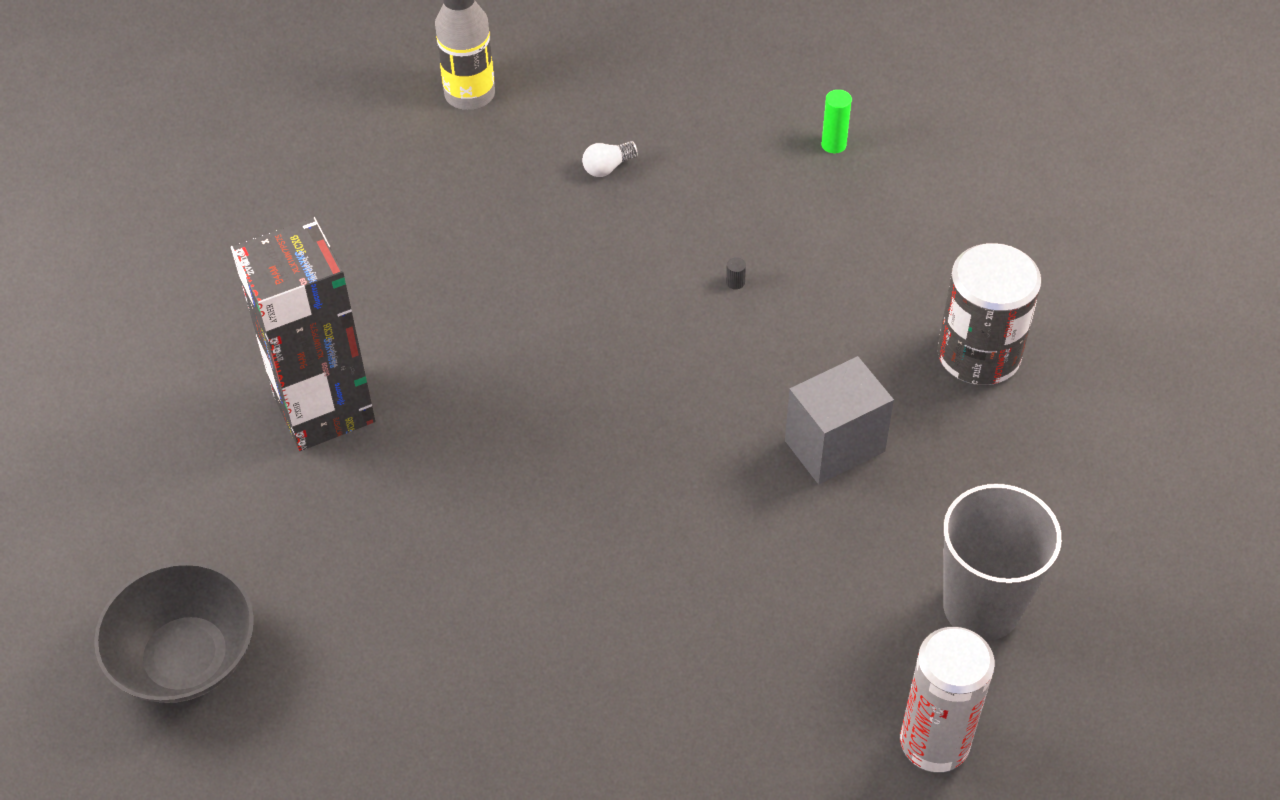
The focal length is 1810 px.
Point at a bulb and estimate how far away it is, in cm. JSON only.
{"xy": [607, 157], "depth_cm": 171.8}
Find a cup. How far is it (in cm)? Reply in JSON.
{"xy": [997, 549], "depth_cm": 143.8}
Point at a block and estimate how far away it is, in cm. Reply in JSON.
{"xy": [838, 419], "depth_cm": 147.3}
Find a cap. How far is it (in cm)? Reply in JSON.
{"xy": [735, 273], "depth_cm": 163.6}
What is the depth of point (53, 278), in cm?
167.1
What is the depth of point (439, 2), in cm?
189.4
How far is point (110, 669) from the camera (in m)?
1.389
